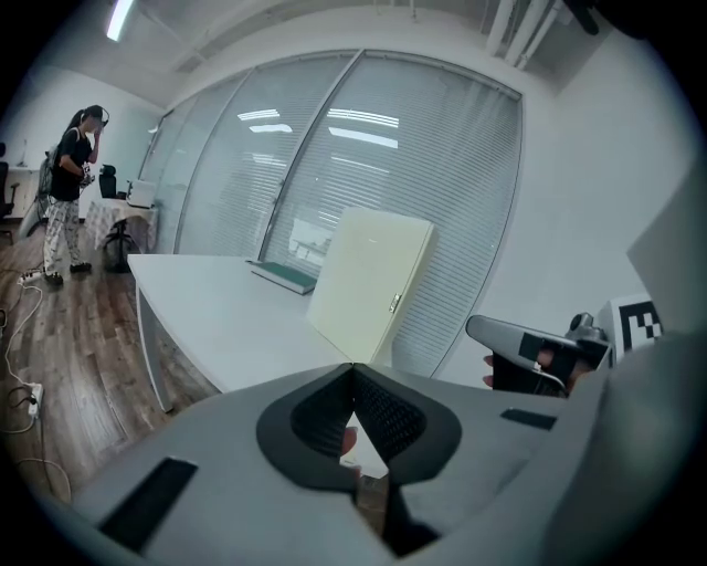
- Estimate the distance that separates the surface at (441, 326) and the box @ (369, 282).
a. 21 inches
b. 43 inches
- a.
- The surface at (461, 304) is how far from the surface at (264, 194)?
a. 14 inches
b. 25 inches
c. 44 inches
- c.
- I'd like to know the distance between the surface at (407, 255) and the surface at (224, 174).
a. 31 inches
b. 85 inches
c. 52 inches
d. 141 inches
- c.
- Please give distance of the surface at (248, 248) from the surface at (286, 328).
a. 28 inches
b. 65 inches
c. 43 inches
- a.
